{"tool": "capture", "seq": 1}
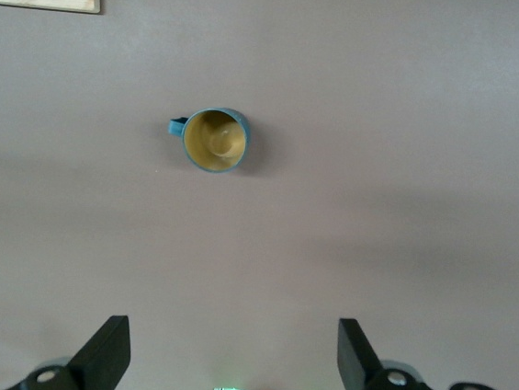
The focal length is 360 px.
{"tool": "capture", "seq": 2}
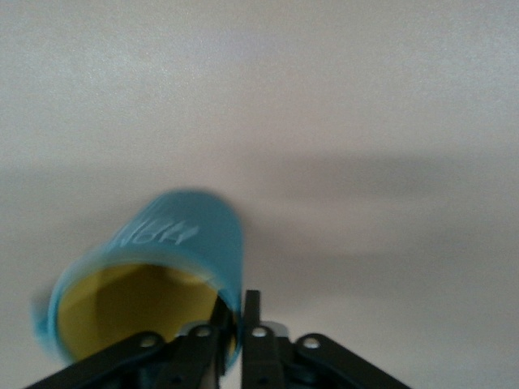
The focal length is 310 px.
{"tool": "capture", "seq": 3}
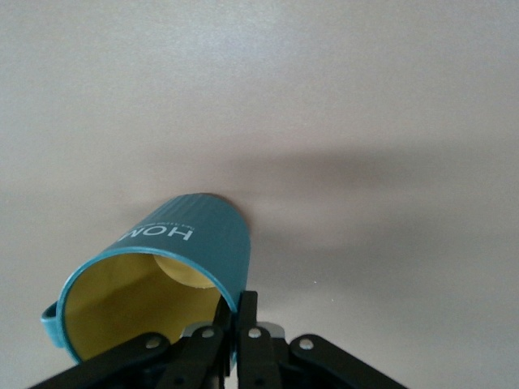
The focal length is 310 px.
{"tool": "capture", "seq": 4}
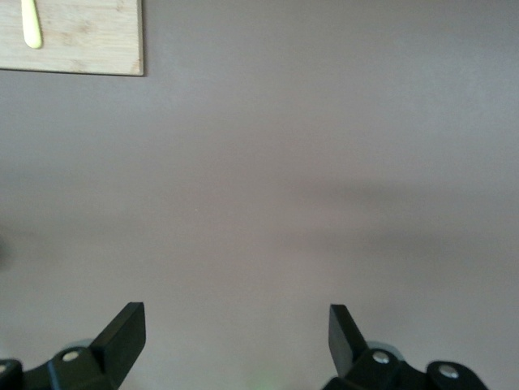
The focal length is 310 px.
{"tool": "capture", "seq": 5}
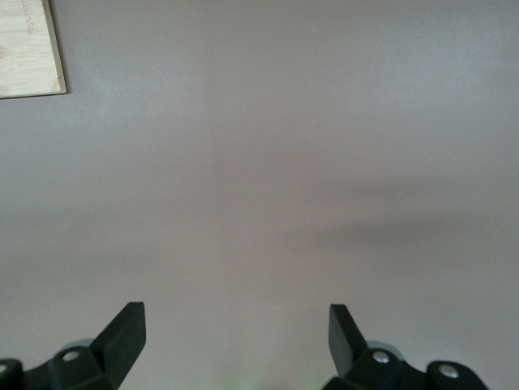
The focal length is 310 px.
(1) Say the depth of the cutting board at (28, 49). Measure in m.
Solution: approximately 0.482 m
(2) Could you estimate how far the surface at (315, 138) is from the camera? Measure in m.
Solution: approximately 0.533 m
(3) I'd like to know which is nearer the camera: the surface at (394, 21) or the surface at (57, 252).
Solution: the surface at (394, 21)
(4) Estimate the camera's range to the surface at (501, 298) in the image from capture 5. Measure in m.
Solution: approximately 0.608 m
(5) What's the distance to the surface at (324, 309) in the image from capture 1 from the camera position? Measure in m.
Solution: approximately 0.609 m
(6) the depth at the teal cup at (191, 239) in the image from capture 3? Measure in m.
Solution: approximately 0.141 m
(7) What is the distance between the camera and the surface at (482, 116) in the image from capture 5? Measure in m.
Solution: approximately 0.528 m
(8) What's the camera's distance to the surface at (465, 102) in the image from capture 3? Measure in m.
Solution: approximately 0.196 m
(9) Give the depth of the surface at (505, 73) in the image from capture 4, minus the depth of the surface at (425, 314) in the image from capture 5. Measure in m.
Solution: -0.124 m
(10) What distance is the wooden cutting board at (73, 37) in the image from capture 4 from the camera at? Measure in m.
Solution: approximately 0.478 m
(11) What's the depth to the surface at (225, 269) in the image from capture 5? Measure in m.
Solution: approximately 0.586 m
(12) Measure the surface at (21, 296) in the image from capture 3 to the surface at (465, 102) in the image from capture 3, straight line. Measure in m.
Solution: approximately 0.371 m
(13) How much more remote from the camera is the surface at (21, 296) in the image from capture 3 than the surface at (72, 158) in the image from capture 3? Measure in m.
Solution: approximately 0.041 m
